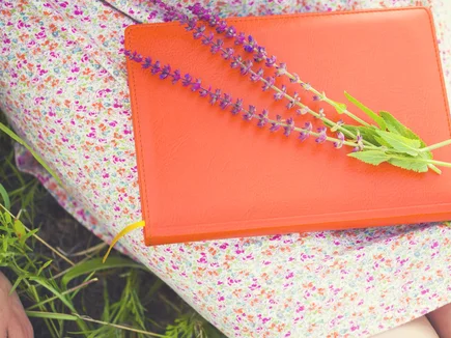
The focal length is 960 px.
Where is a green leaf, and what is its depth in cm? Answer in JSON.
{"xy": [97, 266], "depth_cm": 79.8}
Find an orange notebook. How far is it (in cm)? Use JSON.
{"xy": [275, 166], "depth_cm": 64.0}
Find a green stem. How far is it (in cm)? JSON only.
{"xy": [442, 144], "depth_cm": 65.1}
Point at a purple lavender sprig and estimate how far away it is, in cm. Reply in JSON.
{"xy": [363, 136], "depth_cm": 63.6}
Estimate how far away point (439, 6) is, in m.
0.721
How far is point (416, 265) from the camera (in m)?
0.685
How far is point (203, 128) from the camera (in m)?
0.638
